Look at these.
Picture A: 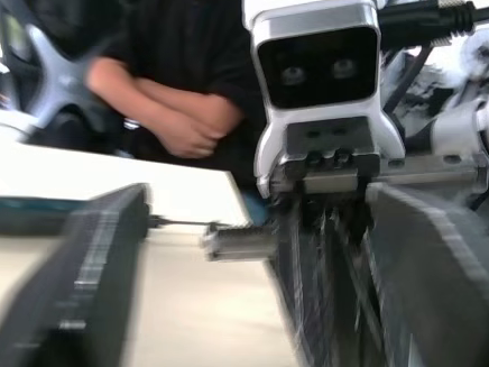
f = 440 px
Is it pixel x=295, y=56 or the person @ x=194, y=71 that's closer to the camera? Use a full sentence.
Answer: Looking at pixel x=295, y=56 and the person @ x=194, y=71, what sits nearer the lens is pixel x=295, y=56.
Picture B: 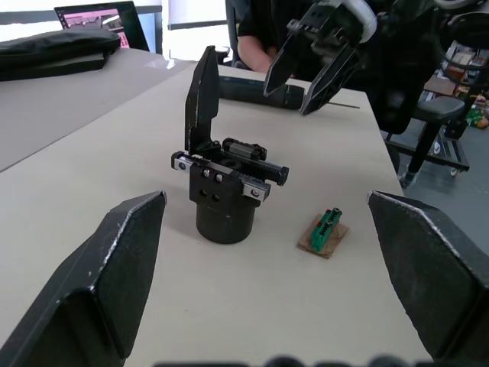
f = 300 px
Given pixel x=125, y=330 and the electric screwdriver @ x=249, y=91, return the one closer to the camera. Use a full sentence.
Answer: Of pixel x=125, y=330 and the electric screwdriver @ x=249, y=91, the camera is closer to pixel x=125, y=330.
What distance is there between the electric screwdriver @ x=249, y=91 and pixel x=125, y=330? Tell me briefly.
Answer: Between the electric screwdriver @ x=249, y=91 and pixel x=125, y=330, the distance is 18.7in.
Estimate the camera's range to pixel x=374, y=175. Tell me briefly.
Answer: The distance from the camera to pixel x=374, y=175 is 14.2in.
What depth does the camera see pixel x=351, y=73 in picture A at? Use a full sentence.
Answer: The distance from the camera to pixel x=351, y=73 in picture A is 6.6in.
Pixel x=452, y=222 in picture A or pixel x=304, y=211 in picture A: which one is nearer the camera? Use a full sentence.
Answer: For pixel x=452, y=222 in picture A versus pixel x=304, y=211 in picture A, closer to the camera is pixel x=452, y=222 in picture A.
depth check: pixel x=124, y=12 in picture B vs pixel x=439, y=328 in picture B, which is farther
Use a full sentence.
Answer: As for pixel x=124, y=12 in picture B and pixel x=439, y=328 in picture B, the farther away is pixel x=124, y=12 in picture B.
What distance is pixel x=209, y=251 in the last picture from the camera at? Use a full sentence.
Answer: In camera coordinates, pixel x=209, y=251 in the last picture has a depth of 9.1in.
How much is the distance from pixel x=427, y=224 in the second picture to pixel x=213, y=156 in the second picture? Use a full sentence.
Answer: Measured in 3D, the distance from pixel x=427, y=224 in the second picture to pixel x=213, y=156 in the second picture is 7.0in.
